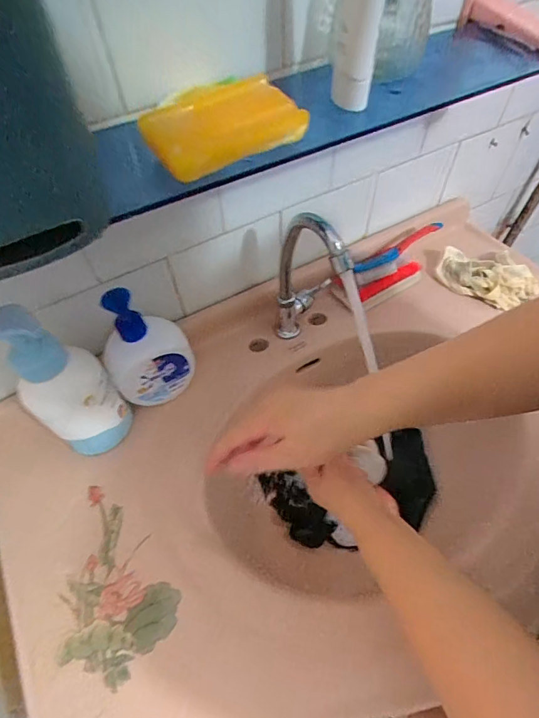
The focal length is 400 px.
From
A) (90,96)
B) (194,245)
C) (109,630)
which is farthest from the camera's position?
(194,245)

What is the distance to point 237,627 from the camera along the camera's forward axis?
0.37 meters

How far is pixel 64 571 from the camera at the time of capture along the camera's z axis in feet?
1.34

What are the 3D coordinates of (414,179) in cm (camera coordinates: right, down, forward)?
(21.9, -27.1, 60.7)

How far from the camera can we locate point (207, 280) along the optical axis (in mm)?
513

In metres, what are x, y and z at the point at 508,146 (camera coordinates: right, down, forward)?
(0.387, -0.343, 0.651)

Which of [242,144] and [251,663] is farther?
[251,663]

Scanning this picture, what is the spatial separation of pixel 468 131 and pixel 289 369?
414mm

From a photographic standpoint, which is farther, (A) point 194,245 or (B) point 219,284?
(B) point 219,284

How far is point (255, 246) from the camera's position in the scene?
51.6cm

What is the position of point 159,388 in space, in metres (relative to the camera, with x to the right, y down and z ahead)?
(-0.131, 0.035, 0.481)

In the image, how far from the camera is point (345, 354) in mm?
554

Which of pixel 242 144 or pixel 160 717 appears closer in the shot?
pixel 242 144

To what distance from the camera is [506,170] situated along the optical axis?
70.4 centimetres

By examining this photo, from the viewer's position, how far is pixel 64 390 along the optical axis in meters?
0.41

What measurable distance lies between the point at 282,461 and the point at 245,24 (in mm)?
413

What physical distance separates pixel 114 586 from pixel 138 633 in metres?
0.05

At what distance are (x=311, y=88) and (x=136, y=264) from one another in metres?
0.24

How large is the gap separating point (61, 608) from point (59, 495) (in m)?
0.11

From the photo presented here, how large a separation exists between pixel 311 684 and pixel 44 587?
0.895 ft

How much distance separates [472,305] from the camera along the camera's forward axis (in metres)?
0.58

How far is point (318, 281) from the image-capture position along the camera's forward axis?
0.57 meters

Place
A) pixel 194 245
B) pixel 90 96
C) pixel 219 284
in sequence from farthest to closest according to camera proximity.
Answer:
pixel 219 284 → pixel 194 245 → pixel 90 96
